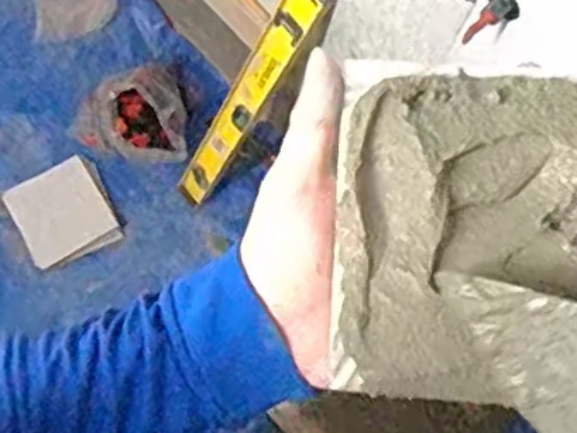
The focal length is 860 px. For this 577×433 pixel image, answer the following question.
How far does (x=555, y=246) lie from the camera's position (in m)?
0.378

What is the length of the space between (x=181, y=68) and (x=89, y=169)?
0.253 metres

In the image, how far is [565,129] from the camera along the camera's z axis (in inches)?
15.11

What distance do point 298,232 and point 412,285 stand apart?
57 mm

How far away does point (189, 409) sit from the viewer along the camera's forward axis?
1.339 feet

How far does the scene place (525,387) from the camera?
1.115ft

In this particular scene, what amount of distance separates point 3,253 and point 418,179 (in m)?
1.245

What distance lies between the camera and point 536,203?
0.383 metres

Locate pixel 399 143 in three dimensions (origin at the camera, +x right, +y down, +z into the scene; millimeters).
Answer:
(49, -33, 381)

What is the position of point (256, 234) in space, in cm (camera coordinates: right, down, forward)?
(-1.5, 0.8, 39.6)

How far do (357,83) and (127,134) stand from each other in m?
1.116

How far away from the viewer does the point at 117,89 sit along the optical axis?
1.450 metres

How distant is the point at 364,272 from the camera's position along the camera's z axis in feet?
1.242

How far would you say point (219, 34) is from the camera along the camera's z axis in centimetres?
133.5

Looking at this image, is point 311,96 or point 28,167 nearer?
point 311,96

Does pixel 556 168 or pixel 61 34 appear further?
pixel 61 34

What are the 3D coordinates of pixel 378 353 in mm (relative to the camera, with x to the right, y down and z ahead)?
(37, 57, 370)

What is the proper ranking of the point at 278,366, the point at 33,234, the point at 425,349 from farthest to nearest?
the point at 33,234 → the point at 278,366 → the point at 425,349

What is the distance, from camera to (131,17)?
1554 millimetres

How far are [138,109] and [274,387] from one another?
3.650ft

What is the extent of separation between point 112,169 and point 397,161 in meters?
1.156

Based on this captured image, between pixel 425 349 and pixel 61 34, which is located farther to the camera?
pixel 61 34

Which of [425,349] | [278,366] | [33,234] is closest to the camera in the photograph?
[425,349]
